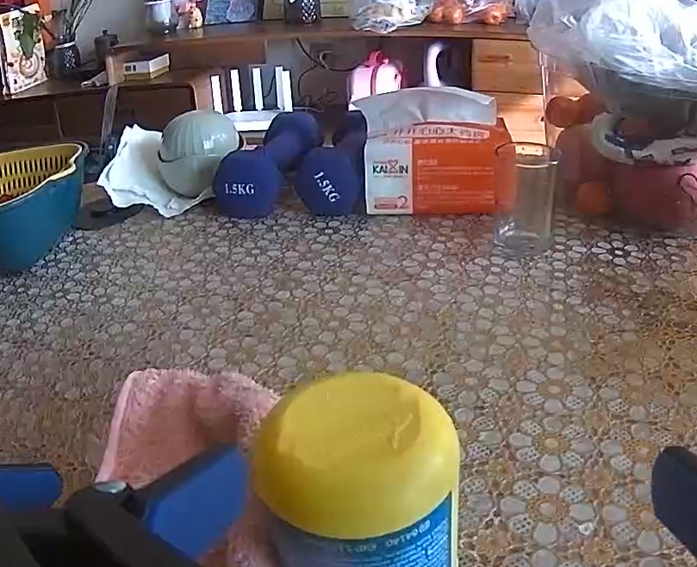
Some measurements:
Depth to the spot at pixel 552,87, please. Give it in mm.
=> 554 mm.
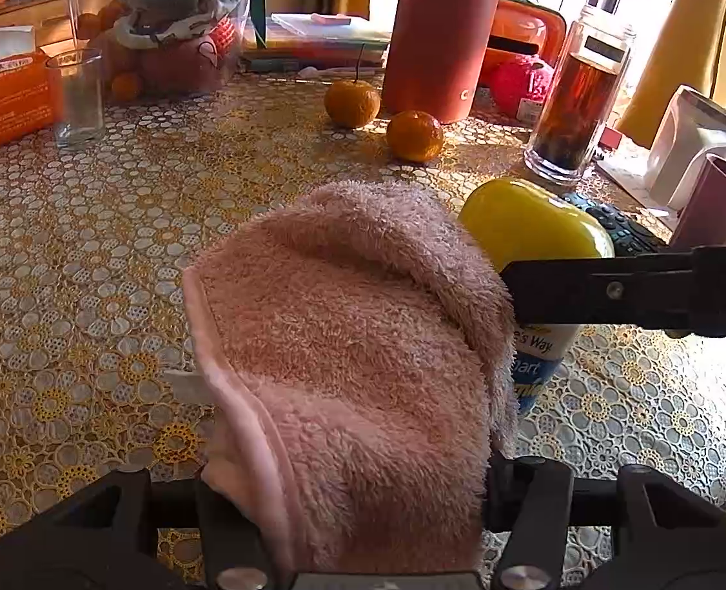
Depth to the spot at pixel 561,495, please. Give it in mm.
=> 78 mm.
